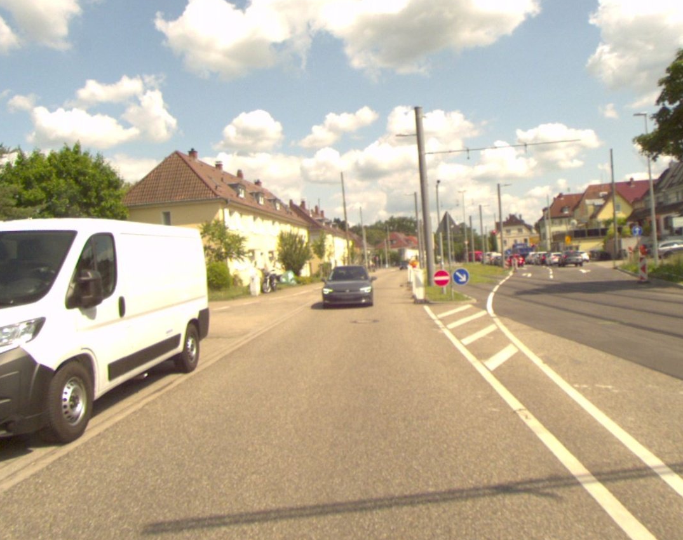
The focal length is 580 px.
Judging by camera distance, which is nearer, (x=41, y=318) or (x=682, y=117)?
(x=41, y=318)

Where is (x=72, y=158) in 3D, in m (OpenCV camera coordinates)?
(-17.24, -7.15, 37.70)

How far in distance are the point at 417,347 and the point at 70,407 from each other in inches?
284

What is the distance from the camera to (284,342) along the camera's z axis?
12.6 metres

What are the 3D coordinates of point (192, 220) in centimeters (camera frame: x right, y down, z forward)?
(-1016, -341, 3984)

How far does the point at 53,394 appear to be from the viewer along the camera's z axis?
5.11 metres

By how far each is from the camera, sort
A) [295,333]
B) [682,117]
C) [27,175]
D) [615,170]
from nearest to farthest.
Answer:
[295,333], [682,117], [27,175], [615,170]

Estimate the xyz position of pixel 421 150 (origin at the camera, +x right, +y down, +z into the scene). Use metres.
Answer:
(4.44, -6.56, 31.71)

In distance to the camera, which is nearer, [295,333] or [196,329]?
[196,329]

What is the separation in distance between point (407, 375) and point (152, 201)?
35169 mm

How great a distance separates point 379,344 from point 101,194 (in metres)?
30.2

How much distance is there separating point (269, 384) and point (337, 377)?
989mm

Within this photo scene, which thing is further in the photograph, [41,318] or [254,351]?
[254,351]

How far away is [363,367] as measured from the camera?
9.48 metres

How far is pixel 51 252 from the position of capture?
6715mm

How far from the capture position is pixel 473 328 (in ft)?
46.2

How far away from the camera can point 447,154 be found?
1246 inches

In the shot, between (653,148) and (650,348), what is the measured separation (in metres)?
17.6

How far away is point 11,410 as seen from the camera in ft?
15.5

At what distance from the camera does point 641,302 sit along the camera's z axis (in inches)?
726

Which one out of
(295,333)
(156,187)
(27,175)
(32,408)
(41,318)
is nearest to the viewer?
(32,408)

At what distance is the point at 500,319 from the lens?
51.2ft

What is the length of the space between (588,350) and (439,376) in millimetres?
3405
